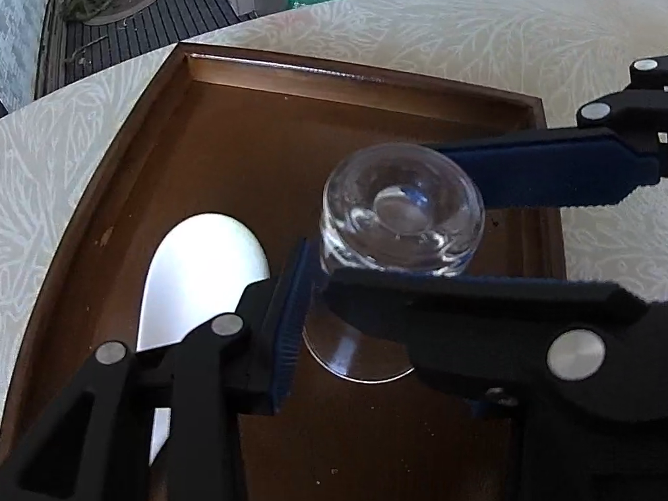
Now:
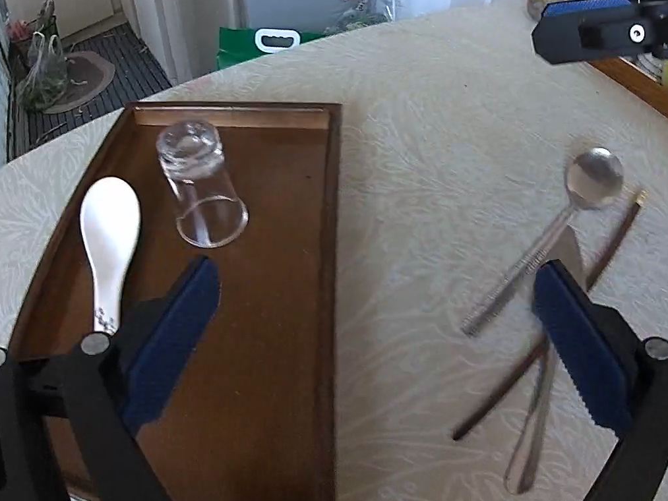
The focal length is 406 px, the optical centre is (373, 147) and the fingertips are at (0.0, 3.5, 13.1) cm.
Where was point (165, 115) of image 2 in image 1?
[239, 71]
